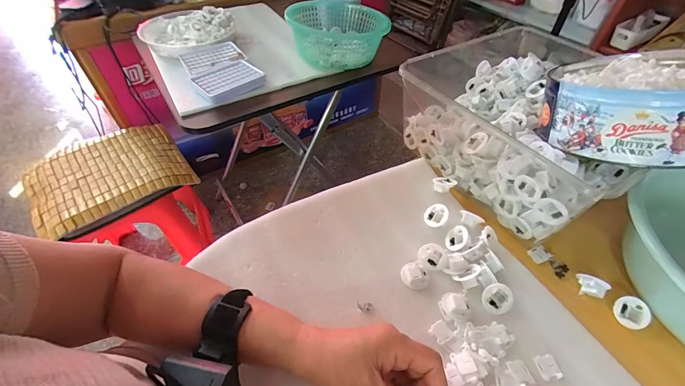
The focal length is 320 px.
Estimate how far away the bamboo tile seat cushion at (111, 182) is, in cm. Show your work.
Opposite edges: (29, 210), (176, 145)
Actual span ≈ 43.6 cm
Apparent span = √((176 − 29)² + (210 − 145)²) = 161 px
Depth = focal length × actual span / apparent span = 320 × 43.6 / 161 = 86.7 cm
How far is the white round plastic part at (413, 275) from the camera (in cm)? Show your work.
Opposite edges: (400, 275), (429, 275)
Actual span ≈ 3.4 cm
Apparent span = 429 − 400 = 29 px
Depth = focal length × actual span / apparent span = 320 × 3.4 / 29 = 37.5 cm
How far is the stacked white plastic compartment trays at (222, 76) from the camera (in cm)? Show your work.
Opposite edges: (192, 85), (246, 57)
Actual span ≈ 13.2 cm
Apparent span = √((246 − 192)² + (85 − 57)²) = 61 px
Depth = focal length × actual span / apparent span = 320 × 13.2 / 61 = 69.2 cm
